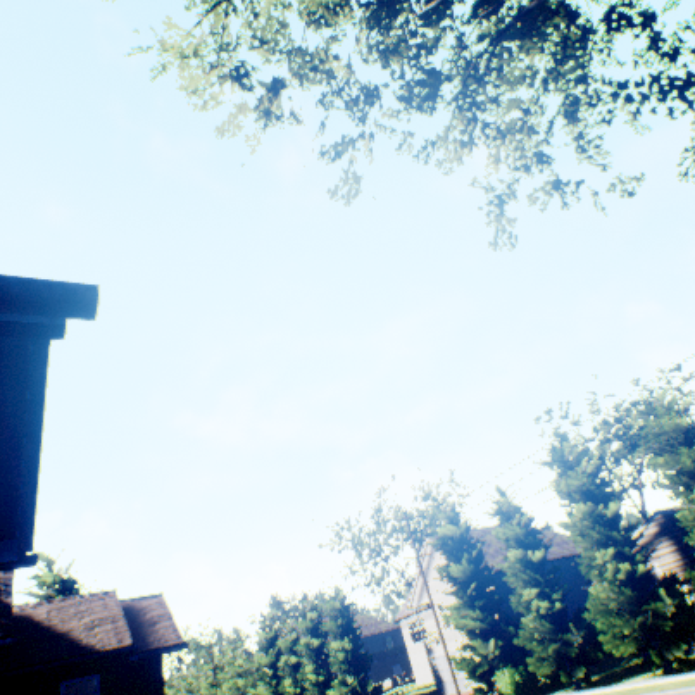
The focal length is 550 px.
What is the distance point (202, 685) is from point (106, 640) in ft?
224

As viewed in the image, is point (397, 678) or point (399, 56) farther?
point (397, 678)

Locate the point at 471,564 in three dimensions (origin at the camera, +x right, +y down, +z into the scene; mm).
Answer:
(7902, 13777, 34706)

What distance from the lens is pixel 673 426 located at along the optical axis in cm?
2417

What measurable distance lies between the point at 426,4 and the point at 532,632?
30.6 m

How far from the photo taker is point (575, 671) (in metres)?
27.4

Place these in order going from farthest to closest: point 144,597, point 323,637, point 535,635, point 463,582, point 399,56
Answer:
point 323,637
point 463,582
point 535,635
point 144,597
point 399,56

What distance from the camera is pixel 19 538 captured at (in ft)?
22.1

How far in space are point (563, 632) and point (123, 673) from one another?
898 inches

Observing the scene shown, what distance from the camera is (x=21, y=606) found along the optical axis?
61.8ft

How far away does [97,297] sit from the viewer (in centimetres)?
334

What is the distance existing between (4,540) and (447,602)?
4271 centimetres

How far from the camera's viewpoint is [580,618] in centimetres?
2932

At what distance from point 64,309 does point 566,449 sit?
29587 mm

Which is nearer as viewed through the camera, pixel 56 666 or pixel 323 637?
pixel 56 666

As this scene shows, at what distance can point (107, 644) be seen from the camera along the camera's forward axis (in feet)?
56.4

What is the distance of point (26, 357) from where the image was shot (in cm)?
638

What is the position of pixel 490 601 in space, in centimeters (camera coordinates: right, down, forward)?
(902, 1593, 3436)

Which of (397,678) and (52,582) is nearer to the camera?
(52,582)

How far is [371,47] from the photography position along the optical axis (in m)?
13.2

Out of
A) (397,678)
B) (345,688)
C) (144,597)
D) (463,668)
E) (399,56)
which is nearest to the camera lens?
(399,56)

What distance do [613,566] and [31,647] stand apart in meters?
23.9

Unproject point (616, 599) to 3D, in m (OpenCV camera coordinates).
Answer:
(12.57, 11.76, 25.45)
